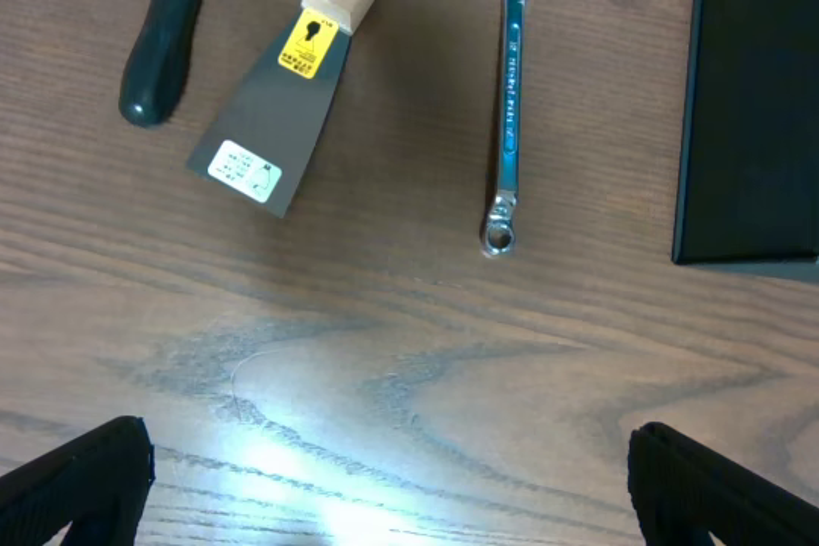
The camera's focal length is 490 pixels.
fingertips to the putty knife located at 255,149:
left: 63mm; up: 24mm; forward: 159mm
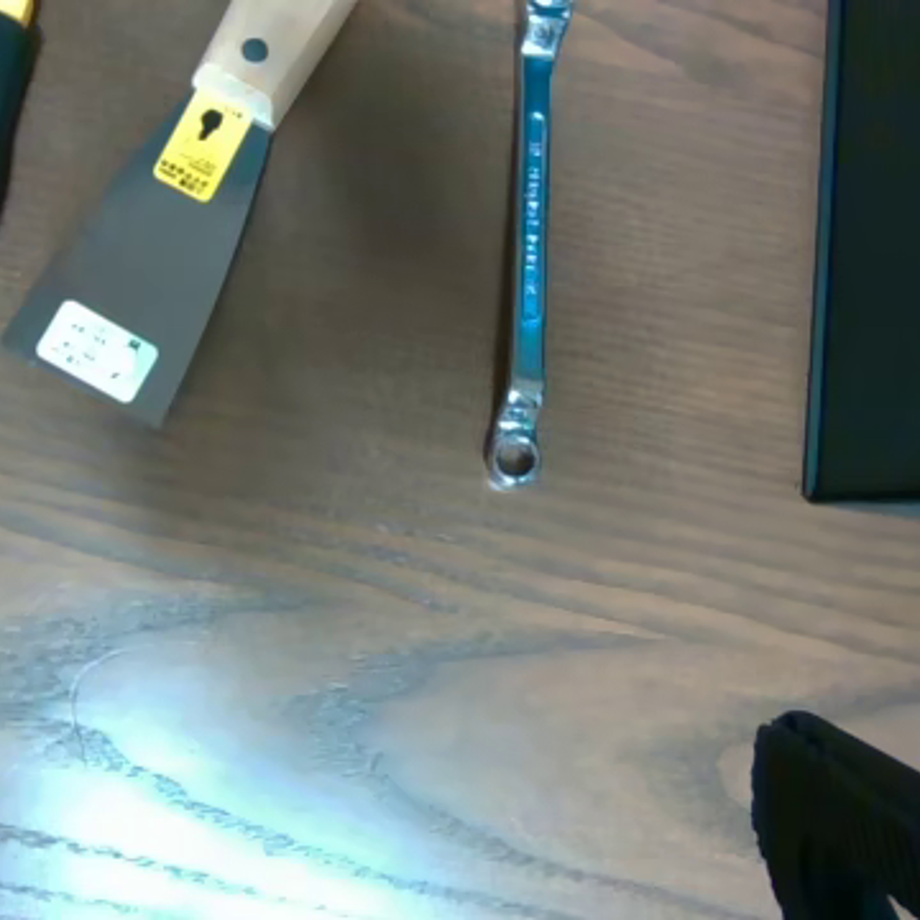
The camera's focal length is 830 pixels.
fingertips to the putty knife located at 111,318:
left: 68mm; up: 5mm; forward: 157mm
